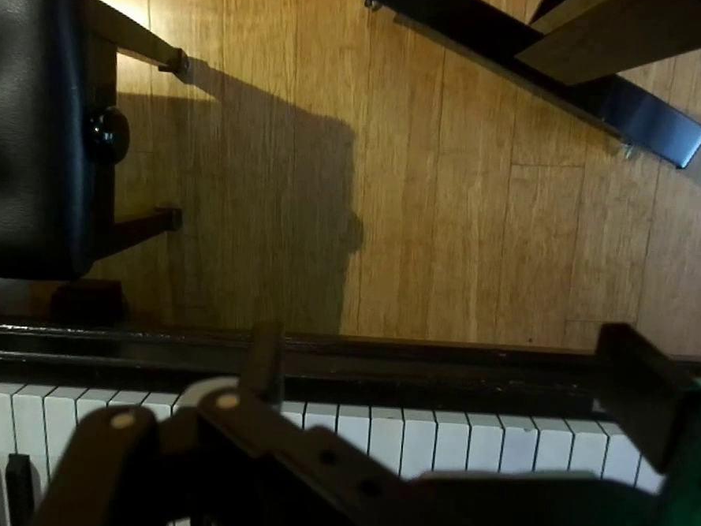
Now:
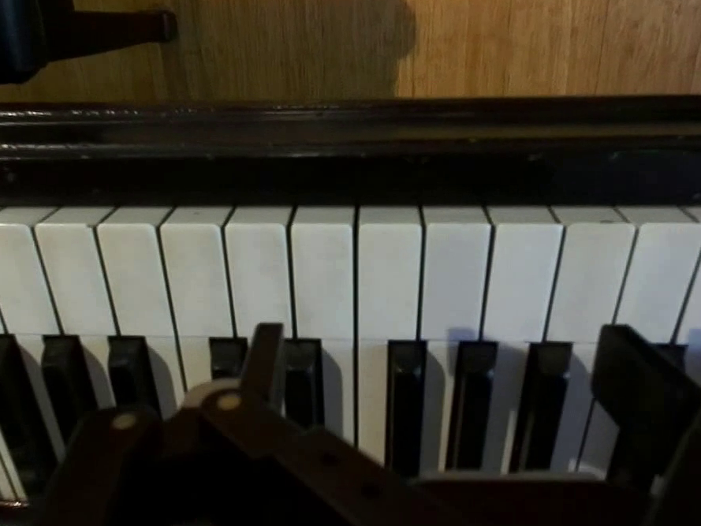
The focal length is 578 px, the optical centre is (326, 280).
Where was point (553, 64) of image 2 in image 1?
[467, 266]
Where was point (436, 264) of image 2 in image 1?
hidden
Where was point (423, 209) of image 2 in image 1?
[306, 400]
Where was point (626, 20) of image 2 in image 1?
[518, 239]
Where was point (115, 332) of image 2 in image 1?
hidden
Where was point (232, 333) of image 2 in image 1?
hidden
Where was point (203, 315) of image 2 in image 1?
hidden
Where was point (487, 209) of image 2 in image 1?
[338, 403]
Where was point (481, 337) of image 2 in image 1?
hidden
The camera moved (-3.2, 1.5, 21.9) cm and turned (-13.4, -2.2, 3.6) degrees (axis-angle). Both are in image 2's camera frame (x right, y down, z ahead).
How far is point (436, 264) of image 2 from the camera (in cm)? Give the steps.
Match in image 1: hidden, so can't triangulate
Depth ≈ 20.6 cm
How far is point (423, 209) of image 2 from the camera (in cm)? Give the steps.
Match in image 1: (306, 400)
Lens distortion: small
Corrected for the turn = (306, 400) rotated by (13.4, 2.2, -3.6) degrees = (332, 263)
Disparity in x = 332 - 423 = -91 px
Pixels from centre = 332 - 326 = 6 px
Depth = (focal length * move right - pixels from centre * move ahead) / disparity = (578 * (-3.2) - 6 * 21.9) / (-91) = (-1849.6 - 131.4) / (-91) = -1981 / (-91) = 21.8 cm
